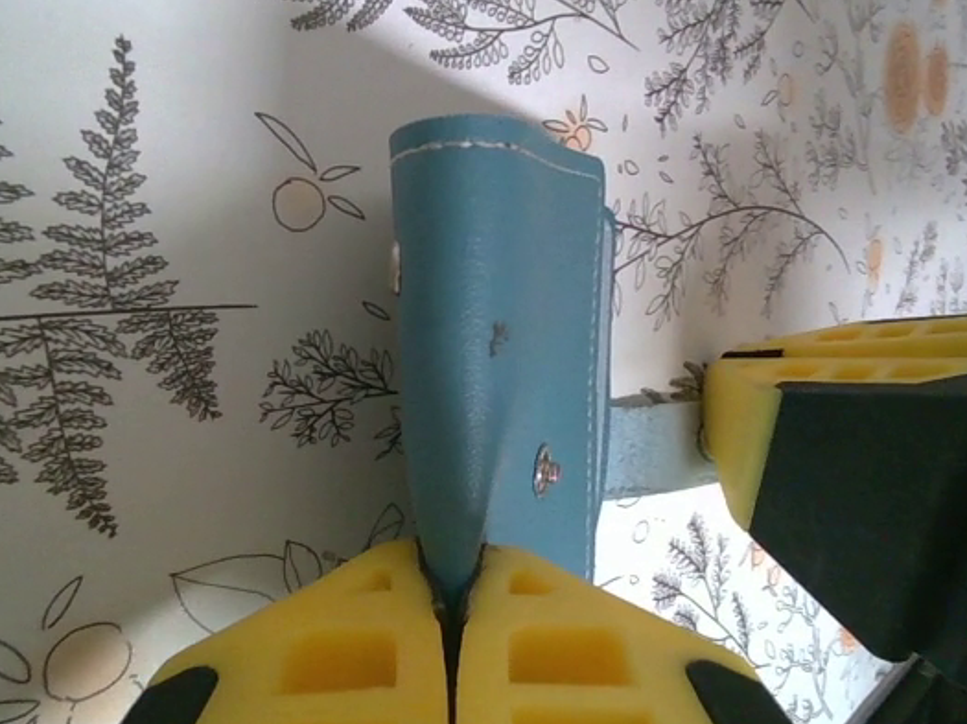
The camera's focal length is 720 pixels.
Relative to where the gripper currently aims, the card holder at pixel (496, 339) lies 5 mm to the right and 35 mm up.
